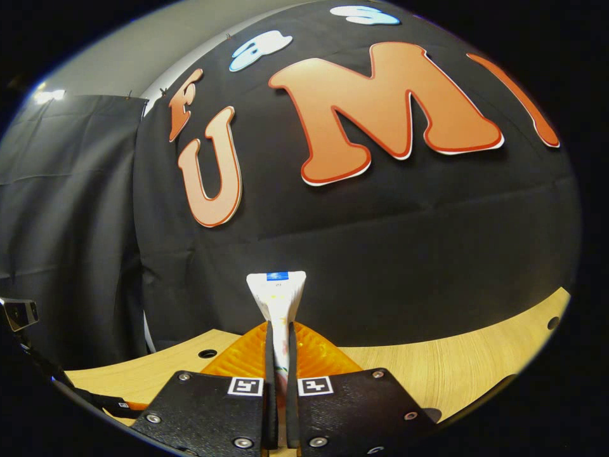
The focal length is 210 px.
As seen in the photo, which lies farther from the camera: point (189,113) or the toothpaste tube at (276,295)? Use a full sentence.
Of the two, point (189,113) and the toothpaste tube at (276,295), the farther is point (189,113).
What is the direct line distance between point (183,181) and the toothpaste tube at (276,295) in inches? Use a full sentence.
The straight-line distance between point (183,181) and the toothpaste tube at (276,295) is 20.3in.
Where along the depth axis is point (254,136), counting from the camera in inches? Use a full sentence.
From the lens, point (254,136) is about 13.3in away.
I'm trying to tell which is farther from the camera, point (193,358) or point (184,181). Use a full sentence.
Of point (193,358) and point (184,181), the more distant from the viewpoint is point (184,181).
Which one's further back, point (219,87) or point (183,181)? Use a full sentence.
Out of point (219,87) and point (183,181), the one further from the camera is point (183,181).
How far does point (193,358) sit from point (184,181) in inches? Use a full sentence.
The real-world distance between point (184,181) and point (193,358) is approximately 21.0in.
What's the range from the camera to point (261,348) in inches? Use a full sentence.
From the lens, point (261,348) is about 3.7in away.
